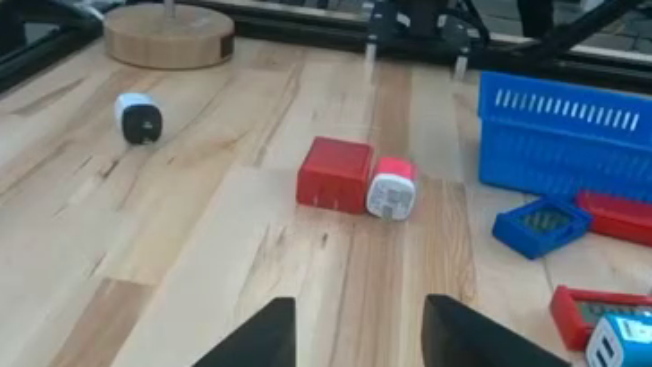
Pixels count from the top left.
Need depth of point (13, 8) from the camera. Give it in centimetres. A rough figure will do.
63 centimetres from the camera.

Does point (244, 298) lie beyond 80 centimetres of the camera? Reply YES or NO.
NO

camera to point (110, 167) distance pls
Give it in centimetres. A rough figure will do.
Around 42 centimetres.

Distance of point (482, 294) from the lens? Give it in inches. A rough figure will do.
I'd say 13 inches.

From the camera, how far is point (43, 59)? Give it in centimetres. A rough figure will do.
Roughly 58 centimetres from the viewpoint.

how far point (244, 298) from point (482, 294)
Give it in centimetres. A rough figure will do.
Best guess: 14 centimetres.

